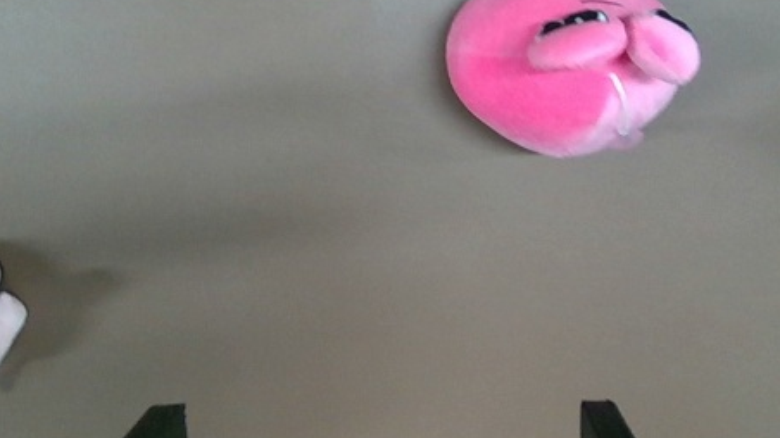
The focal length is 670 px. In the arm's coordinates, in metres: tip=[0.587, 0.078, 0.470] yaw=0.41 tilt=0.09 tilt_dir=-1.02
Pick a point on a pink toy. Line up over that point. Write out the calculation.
Pink toy: pixel (563, 59)
Spot straight below the gripper: (405, 129)
Offset right in the picture: about 0.107 m
Offset up in the picture: about 0.072 m
Picture right, in the arm's axes = (cos(yaw), sin(yaw)) = (cos(0.41), sin(0.41)) = (0.917, 0.399)
Picture up, in the arm's axes = (-sin(yaw), cos(yaw)) = (-0.399, 0.917)
Move = offset right * picture right + offset up * picture up = 0.107 * (0.917, 0.399) + 0.072 * (-0.399, 0.917) = (0.069, 0.109) m
New position = tip + move = (0.587, 0.078) + (0.069, 0.109) = (0.656, 0.187) m
Distance to move = sqrt(0.069^2 + 0.109^2) = 0.129 m
Already lined up (within 0.02 m)? 0.129 >= 0.02, so no
